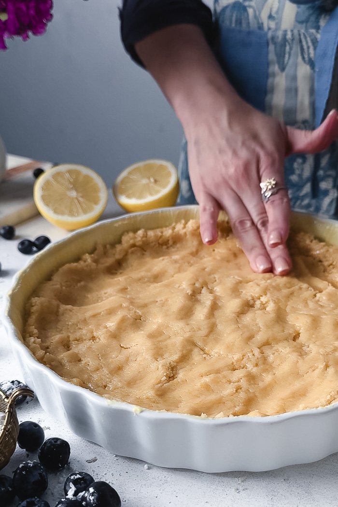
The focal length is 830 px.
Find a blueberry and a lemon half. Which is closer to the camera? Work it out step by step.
Blueberry: pixel (30, 480), depth ≈ 39.4 cm
Lemon half: pixel (70, 195), depth ≈ 60.1 cm
Compare the depths: 39.4 < 60.1
Closer to the camera: blueberry
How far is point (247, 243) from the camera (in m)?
0.517
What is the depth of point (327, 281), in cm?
51.2
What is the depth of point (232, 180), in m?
0.526
